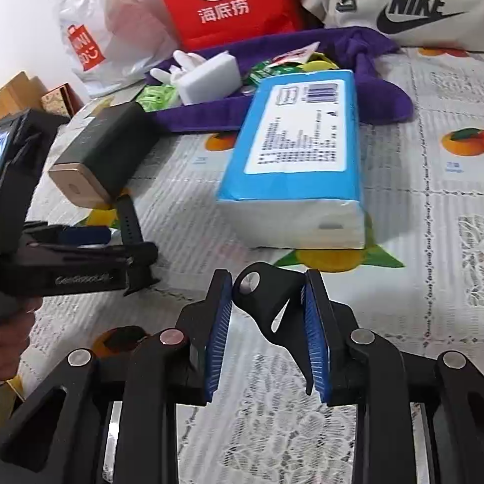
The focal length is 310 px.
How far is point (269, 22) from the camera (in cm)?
45.5
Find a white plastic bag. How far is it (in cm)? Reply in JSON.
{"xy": [96, 16], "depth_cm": 42.1}
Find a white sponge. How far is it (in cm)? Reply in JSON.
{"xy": [211, 78], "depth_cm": 36.0}
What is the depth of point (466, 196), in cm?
20.4
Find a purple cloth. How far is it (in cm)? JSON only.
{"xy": [380, 96], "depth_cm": 28.1}
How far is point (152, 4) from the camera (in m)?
0.56
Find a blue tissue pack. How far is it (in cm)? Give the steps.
Location: (296, 155)
Opposite edges: (229, 164), (359, 158)
Size in the image = √((359 − 229)² + (164 − 158)²) = 130 px
Actual size ≈ 8.6 cm
Depth = focal length × actual size ÷ size in the image = 310 × 8.6 ÷ 130 = 20.5 cm
